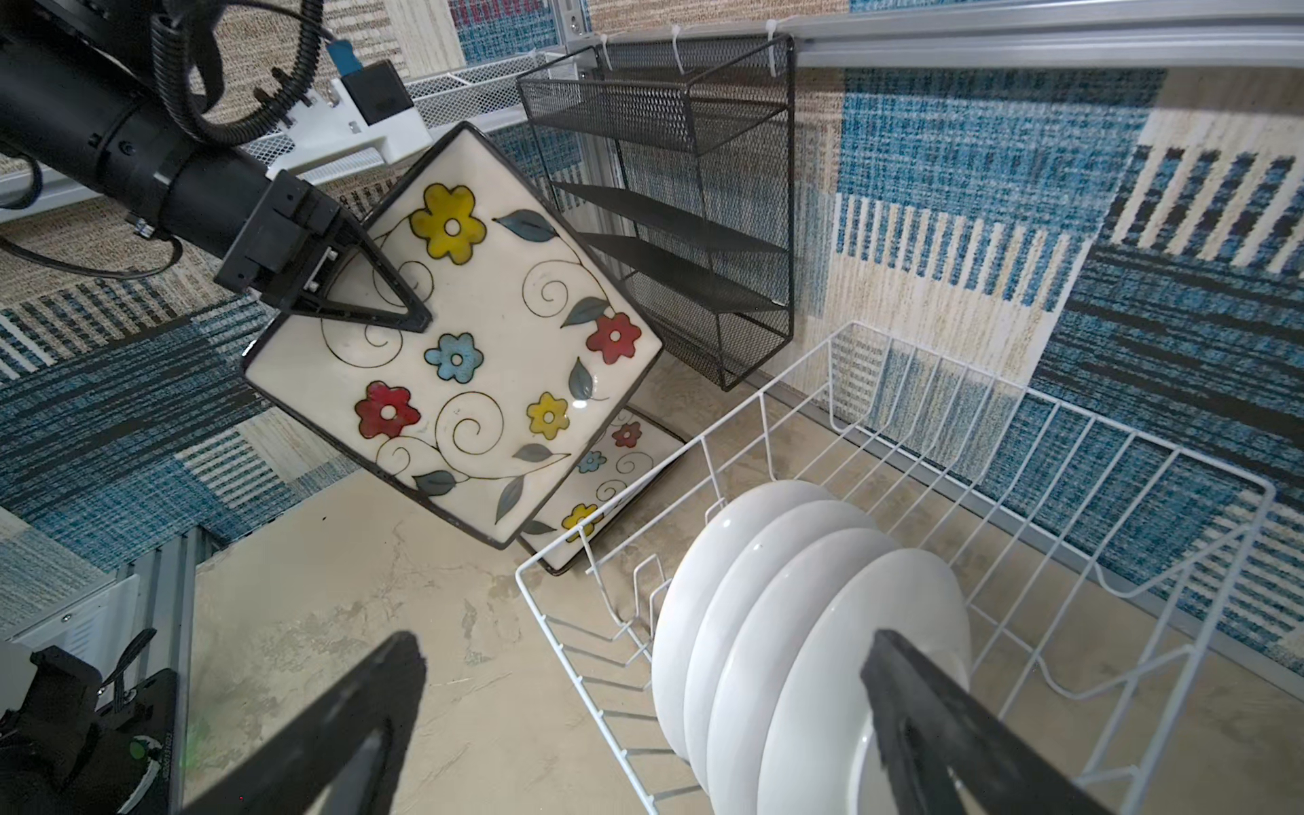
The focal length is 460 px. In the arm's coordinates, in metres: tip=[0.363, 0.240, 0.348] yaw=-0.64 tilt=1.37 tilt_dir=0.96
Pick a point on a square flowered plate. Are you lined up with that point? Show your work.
Square flowered plate: pixel (468, 409)
Going straight down, the gripper lands: below the image
Gap right in the image ≈ -0.145 m
Gap up in the image ≈ 0.227 m
Image right, in the arm's axes = (cos(yaw), sin(yaw)) = (cos(-0.64), sin(-0.64)) = (0.802, -0.597)
Image up, in the arm's axes = (-sin(yaw), cos(yaw)) = (0.597, 0.802)
Move = gap right × image right + gap up × image up = -0.145 × (0.802, -0.597) + 0.227 × (0.597, 0.802) = (0.019, 0.269) m
New position = tip + move = (0.363, 0.240) + (0.019, 0.269) = (0.382, 0.509) m
Length of the move = √(0.019² + 0.269²) = 0.270 m
Lined up (within 0.02 m)? 0.270 ≥ 0.02, so no
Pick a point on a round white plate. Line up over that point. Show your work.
Round white plate: pixel (749, 513)
Going straight down, the gripper lands: below the image
Gap right in the image ≈ 0.048 m
Gap up in the image ≈ 0.142 m
Image right, in the arm's axes = (cos(yaw), sin(yaw)) = (cos(-0.64), sin(-0.64)) = (0.802, -0.597)
Image up, in the arm's axes = (-sin(yaw), cos(yaw)) = (0.597, 0.802)
Move = gap right × image right + gap up × image up = 0.048 × (0.802, -0.597) + 0.142 × (0.597, 0.802) = (0.123, 0.085) m
New position = tip + move = (0.363, 0.240) + (0.123, 0.085) = (0.486, 0.325) m
Length of the move = √(0.123² + 0.085²) = 0.150 m
Lined up before moving (within 0.02 m)? 0.150 ≥ 0.02, so no
